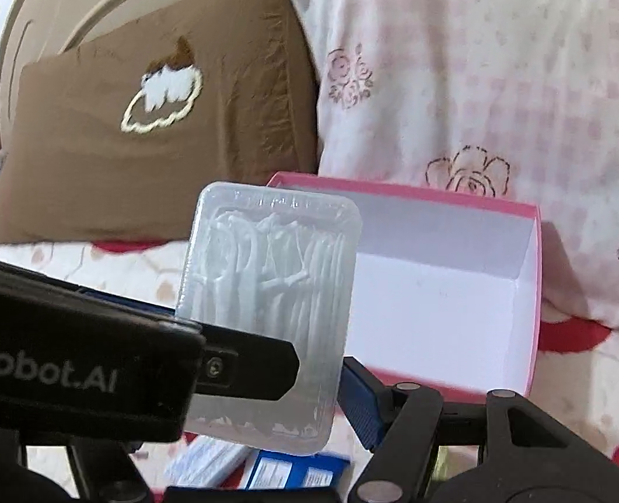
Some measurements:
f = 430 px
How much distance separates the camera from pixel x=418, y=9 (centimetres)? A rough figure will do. 37 cm.
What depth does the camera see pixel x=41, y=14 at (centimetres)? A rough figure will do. 66 cm.
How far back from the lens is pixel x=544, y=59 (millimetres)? 341 mm.
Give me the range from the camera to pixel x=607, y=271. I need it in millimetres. 363 mm.
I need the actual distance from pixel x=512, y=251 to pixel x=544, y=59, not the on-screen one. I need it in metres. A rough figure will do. 0.20 m.
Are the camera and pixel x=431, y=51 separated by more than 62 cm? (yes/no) No.
